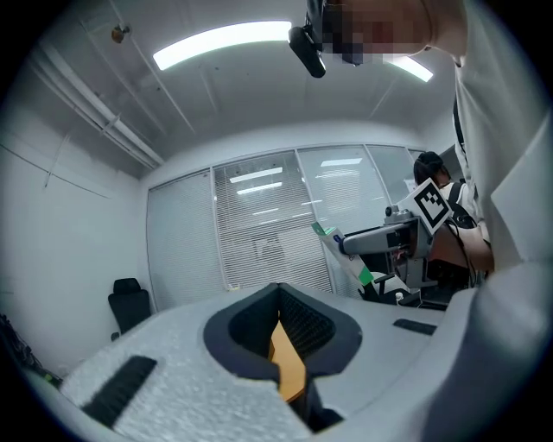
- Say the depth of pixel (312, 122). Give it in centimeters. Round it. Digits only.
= 146
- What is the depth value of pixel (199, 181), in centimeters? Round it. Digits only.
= 137
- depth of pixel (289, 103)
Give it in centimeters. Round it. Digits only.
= 152
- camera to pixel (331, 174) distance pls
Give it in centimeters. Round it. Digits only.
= 136
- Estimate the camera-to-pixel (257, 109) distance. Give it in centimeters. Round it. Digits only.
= 150
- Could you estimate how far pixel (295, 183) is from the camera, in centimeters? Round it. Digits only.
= 136
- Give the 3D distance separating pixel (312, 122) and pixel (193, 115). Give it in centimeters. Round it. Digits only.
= 180
